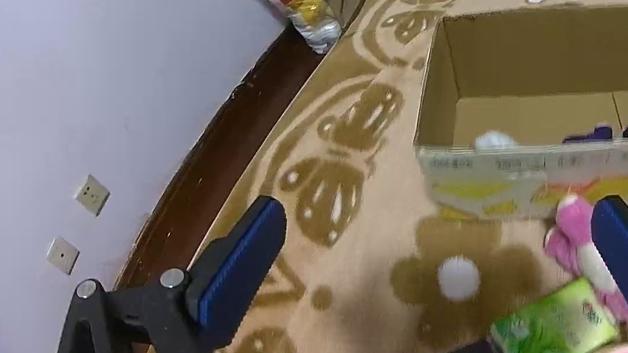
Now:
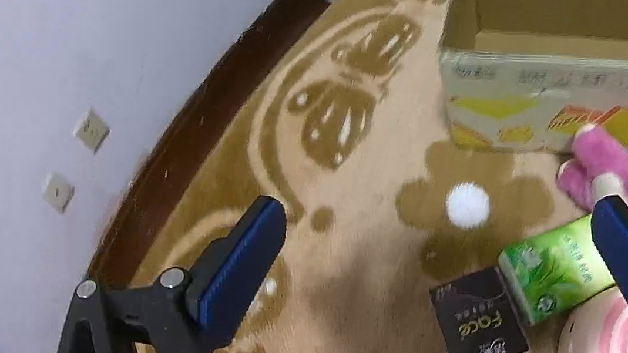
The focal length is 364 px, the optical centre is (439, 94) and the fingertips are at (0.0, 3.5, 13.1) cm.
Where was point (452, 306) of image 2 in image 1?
out of view
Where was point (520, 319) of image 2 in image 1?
out of view
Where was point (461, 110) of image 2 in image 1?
[443, 194]
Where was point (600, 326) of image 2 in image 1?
out of view
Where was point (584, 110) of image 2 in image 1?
[564, 185]
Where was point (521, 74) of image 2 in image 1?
[498, 163]
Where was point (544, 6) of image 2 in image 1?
[523, 69]
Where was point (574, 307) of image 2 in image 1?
out of view
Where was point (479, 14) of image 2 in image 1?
[458, 84]
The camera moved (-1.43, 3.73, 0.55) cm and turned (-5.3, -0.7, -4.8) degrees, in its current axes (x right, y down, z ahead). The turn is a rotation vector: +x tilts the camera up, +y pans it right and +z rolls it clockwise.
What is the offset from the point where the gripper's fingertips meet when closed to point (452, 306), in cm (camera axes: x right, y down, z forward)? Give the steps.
In image 1: out of view, so can't triangulate
Depth by eye ≈ 20.0 cm
Right of the camera ≈ 0.8 cm
Down from the camera ≈ 13.4 cm
Offset = (right, down, depth) - fingertips = (0.8, 13.4, 20.0) - (0.0, 3.5, 13.1) = (0.8, 9.9, 6.9) cm
Between the fingers? no
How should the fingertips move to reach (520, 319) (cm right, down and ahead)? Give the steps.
In image 1: out of view, so can't triangulate
Depth by eye ≈ 18.9 cm
Right of the camera ≈ 5.0 cm
Down from the camera ≈ 13.9 cm
Offset = (right, down, depth) - fingertips = (5.0, 13.9, 18.9) - (0.0, 3.5, 13.1) = (5.0, 10.4, 5.8) cm
Between the fingers? no
